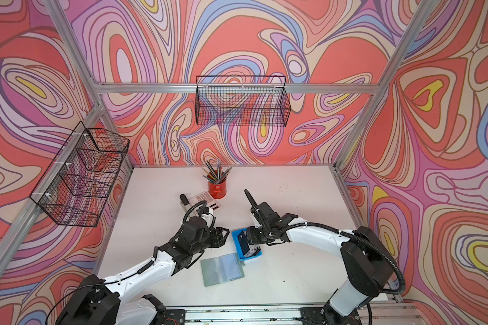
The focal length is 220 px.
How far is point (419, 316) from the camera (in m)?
0.763
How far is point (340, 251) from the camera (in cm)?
47.4
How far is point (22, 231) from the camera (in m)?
0.576
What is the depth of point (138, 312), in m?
0.569
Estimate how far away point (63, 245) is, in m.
0.762
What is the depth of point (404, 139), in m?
0.808
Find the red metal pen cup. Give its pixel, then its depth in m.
(216, 191), 1.044 m
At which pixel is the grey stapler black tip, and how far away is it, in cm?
(182, 197), 103.7 cm
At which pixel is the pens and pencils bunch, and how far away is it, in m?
(216, 176), 1.064 m
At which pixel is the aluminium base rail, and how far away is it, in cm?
(247, 319), 76.1 cm
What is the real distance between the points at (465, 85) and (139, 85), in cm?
109.8
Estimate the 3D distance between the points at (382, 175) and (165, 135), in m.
1.031
